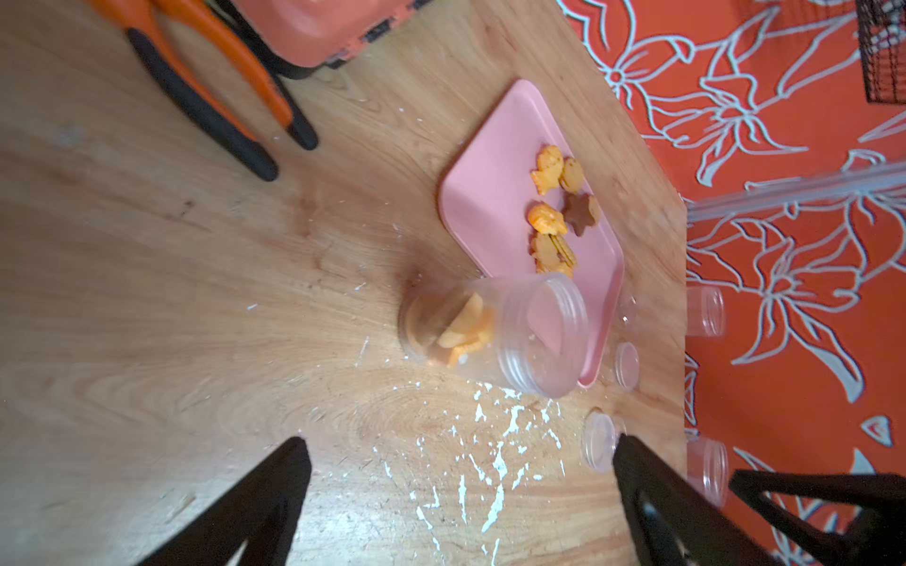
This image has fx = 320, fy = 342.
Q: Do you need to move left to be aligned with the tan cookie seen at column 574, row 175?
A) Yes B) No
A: B
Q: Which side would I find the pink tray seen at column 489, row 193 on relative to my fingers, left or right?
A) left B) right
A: B
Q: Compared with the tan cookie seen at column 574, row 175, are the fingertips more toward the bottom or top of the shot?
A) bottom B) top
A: A
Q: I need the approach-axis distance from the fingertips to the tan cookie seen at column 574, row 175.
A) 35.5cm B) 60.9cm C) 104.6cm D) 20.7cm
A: A
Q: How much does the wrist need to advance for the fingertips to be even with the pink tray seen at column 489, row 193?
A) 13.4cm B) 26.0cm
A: B
